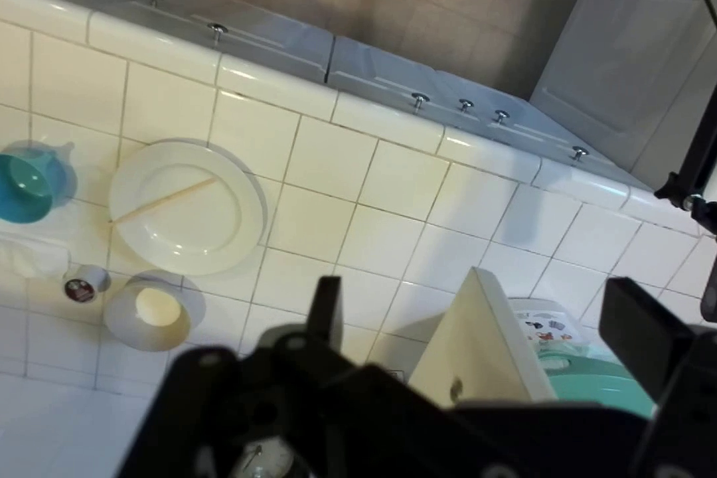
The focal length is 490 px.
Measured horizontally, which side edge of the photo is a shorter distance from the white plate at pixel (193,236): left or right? left
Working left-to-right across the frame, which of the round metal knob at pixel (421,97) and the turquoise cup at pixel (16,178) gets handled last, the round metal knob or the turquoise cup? the round metal knob
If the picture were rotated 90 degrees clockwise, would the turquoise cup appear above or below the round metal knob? above
